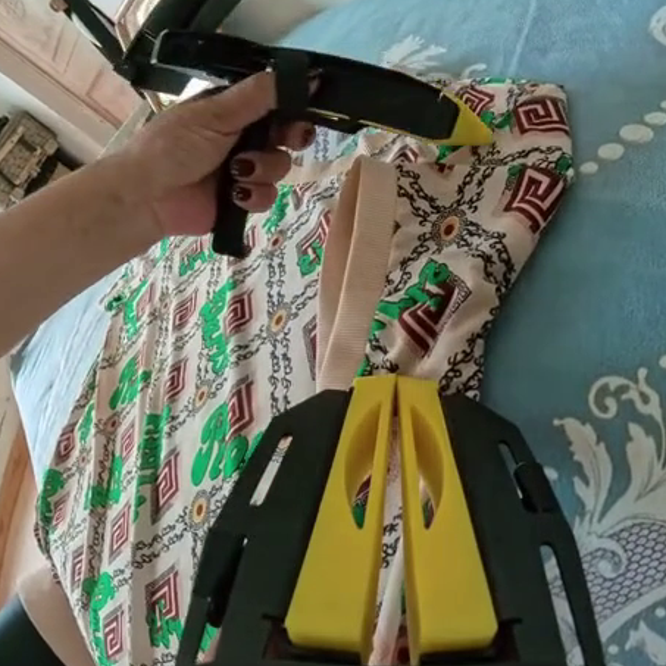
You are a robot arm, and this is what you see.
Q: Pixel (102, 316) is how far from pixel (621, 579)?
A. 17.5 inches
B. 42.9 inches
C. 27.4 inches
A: C
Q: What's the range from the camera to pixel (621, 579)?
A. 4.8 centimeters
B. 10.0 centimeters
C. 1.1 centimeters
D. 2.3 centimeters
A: B
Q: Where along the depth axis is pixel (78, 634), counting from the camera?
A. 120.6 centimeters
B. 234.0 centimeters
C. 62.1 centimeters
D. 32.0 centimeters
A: D
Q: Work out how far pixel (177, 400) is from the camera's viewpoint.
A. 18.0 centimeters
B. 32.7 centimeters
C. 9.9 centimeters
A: B
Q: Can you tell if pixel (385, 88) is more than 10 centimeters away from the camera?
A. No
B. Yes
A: B
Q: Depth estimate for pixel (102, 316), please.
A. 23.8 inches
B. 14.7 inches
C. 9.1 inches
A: A
